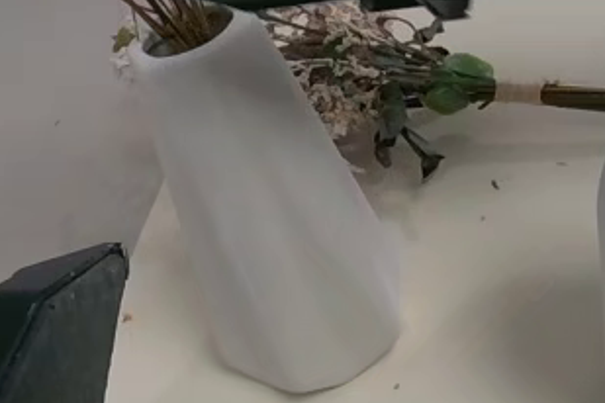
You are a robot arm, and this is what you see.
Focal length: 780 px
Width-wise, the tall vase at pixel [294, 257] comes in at 6.2 centimeters.
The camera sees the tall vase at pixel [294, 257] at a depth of 26.1 centimeters.
